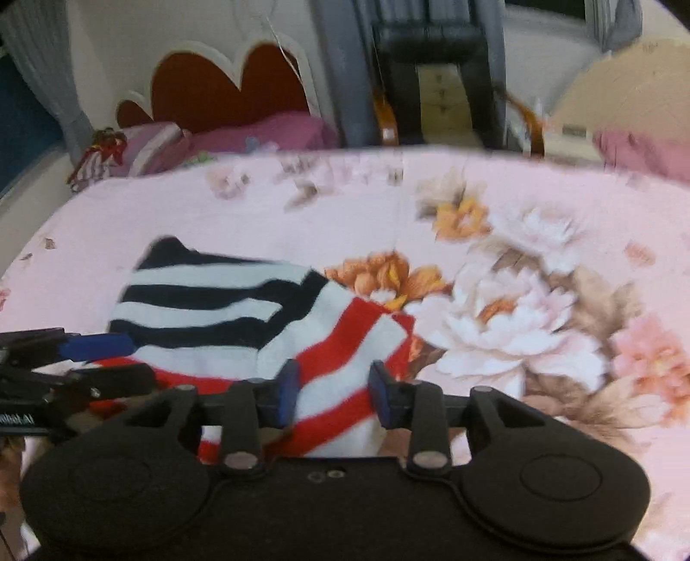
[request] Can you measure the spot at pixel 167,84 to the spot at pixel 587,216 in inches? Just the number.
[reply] 76.1
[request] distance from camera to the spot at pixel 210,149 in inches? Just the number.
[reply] 51.0
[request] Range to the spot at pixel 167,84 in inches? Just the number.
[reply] 51.2
